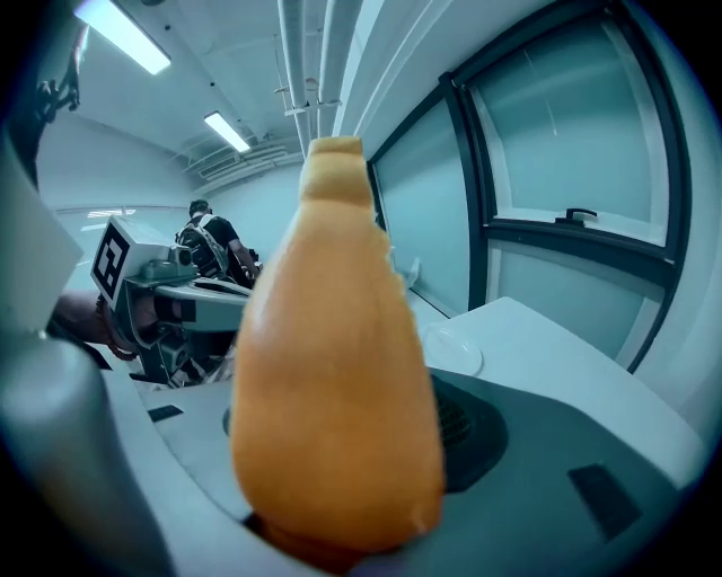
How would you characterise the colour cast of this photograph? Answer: The photograph has a strong blue-green cast across most of the scene.
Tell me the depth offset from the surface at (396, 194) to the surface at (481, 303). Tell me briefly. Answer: Around -0.79 m, I think.
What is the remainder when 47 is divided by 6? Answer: Five
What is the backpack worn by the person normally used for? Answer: Carrying personal belongings
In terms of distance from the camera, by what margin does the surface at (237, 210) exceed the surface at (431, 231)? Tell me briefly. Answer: Around 1.81 m, I think.
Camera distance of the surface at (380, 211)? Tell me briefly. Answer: Somewhere near 2.24 m.
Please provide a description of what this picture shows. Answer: A large orange, bottle-shaped object stands in the foreground of a wide-angle indoor view, with robotic equipment, a person wearing a backpack and dark-framed windows behind it.
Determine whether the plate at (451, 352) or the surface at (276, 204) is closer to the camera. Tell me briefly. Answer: It looks like the plate at (451, 352) is nearer.
